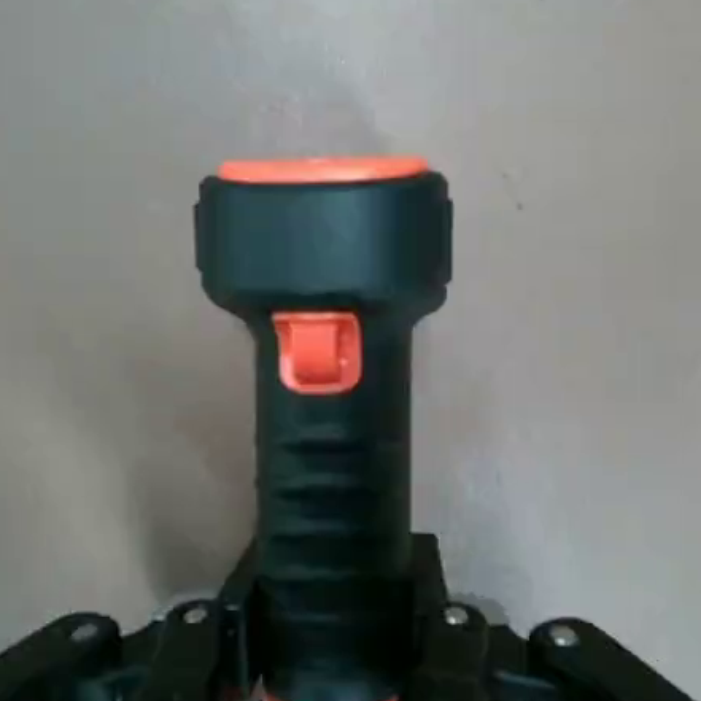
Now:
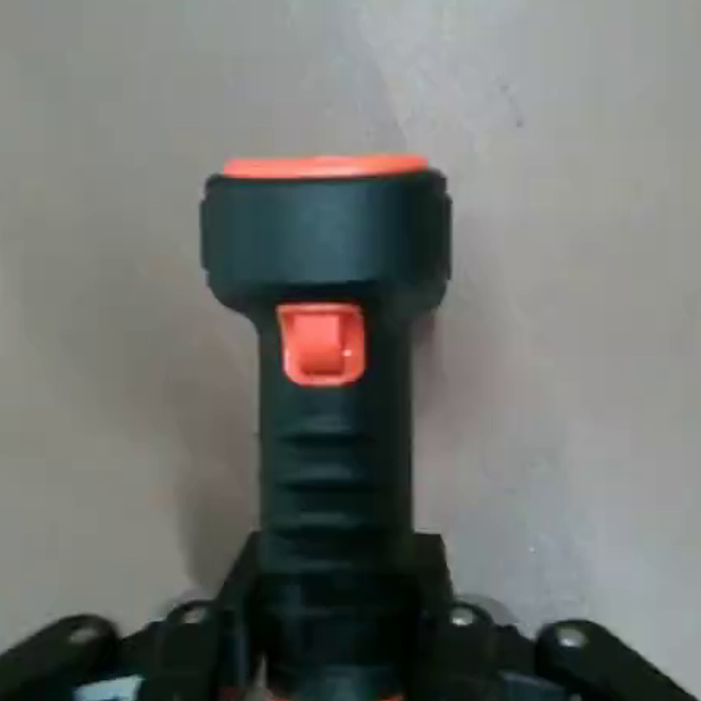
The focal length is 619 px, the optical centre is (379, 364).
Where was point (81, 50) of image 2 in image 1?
[88, 167]
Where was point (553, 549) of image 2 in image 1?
[573, 584]
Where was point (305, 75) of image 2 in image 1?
hidden
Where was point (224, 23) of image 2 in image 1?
[231, 133]
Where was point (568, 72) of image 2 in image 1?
[559, 161]
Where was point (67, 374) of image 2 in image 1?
[102, 479]
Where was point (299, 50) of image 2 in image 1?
[306, 155]
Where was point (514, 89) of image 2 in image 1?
[511, 180]
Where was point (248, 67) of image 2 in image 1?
hidden
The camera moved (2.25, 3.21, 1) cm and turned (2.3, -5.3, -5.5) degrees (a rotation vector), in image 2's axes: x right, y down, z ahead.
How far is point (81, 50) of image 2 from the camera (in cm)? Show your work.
Match in image 1: (88, 167)
Lens distortion: small
With the camera's turn undone = (88, 167) rotated by (-2.3, 5.3, 5.5) degrees = (176, 178)
Disparity in y = 178 - 50 = 128 px
Pixels from centre = 178 - 364 = -186 px
Depth = (focal length * move down - pixels from centre * move ahead) / disparity = (619 * 3.21 - (-186) * 1) / 128 = (1986.99 - (-186)) / 128 = 2172.99 / 128 = 17.0 cm
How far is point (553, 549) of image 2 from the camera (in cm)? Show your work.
Match in image 1: (573, 584)
Lens distortion: small
With the camera's turn undone = (573, 584) rotated by (-2.3, 5.3, 5.5) degrees = (617, 642)
Disparity in y = 642 - 549 = 93 px
Pixels from centre = 642 - 364 = 278 px
Depth = (focal length * move down - pixels from centre * move ahead) / disparity = (619 * 3.21 - 278 * 1) / 93 = (1986.99 - 278) / 93 = 1708.99 / 93 = 18.4 cm
